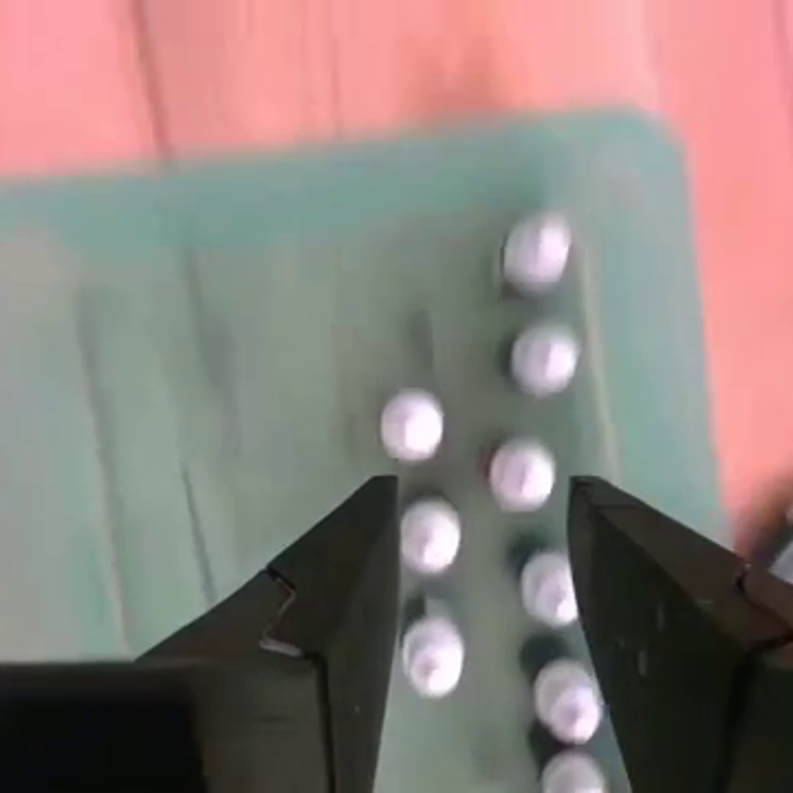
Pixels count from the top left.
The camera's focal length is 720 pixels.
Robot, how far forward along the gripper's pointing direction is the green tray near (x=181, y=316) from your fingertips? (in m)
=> Approx. 0.131 m.
